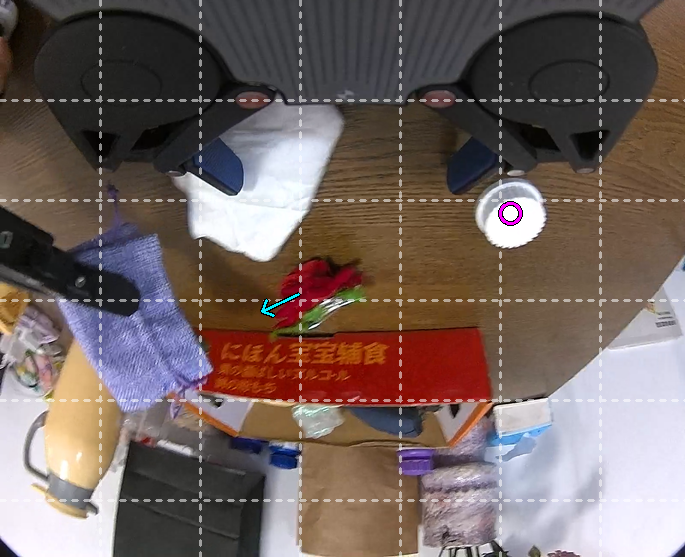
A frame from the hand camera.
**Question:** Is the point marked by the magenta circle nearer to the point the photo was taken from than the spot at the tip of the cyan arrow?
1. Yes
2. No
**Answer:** 1. Yes

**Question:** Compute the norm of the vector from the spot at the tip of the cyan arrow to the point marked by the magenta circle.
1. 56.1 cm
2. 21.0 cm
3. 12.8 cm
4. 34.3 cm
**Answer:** 2. 21.0 cm

